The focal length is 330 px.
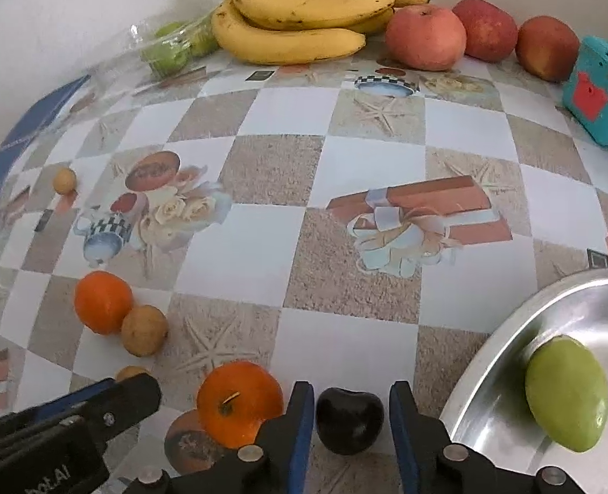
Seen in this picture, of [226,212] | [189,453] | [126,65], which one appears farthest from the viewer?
[126,65]

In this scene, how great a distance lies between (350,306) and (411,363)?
0.129 ft

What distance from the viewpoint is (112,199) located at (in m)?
0.228

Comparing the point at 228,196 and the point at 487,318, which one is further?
the point at 228,196

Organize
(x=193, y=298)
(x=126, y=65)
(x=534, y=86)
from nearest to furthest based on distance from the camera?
1. (x=193, y=298)
2. (x=534, y=86)
3. (x=126, y=65)

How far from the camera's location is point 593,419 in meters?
0.078

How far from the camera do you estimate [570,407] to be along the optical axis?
84 millimetres

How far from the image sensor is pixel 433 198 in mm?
177

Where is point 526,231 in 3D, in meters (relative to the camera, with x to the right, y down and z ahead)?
(0.124, -0.014, 0.157)

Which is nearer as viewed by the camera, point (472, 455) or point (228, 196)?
point (472, 455)

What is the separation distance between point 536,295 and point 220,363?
0.145 meters

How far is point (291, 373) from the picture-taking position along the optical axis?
0.461 ft

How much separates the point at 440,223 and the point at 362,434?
11.6cm

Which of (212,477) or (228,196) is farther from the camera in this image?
(228,196)

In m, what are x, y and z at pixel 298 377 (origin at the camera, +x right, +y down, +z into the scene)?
(-0.003, 0.058, 0.139)

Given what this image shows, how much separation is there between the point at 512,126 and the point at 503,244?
0.379 ft

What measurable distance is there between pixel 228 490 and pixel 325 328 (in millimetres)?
97

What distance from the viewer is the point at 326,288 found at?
0.159m

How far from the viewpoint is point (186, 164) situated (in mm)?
227

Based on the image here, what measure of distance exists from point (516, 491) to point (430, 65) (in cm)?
29.5

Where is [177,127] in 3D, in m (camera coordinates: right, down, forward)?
(-0.107, -0.103, 0.254)

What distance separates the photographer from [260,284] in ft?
0.546

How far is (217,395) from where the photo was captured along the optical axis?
4.47 inches
